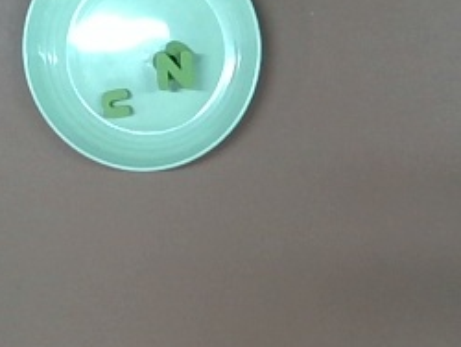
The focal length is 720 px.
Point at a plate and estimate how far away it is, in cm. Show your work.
Position in the image: (141, 24)
Edges: (24, 48), (260, 48)
Span in the image = 260 − 24 = 236 px
True span ≈ 19.8 cm
Distance = focal length × true span / span in the image = 720 × 19.8 / 236 = 60.4 cm
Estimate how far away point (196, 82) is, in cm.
61.4
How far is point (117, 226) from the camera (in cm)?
64.2
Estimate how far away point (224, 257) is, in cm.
64.2
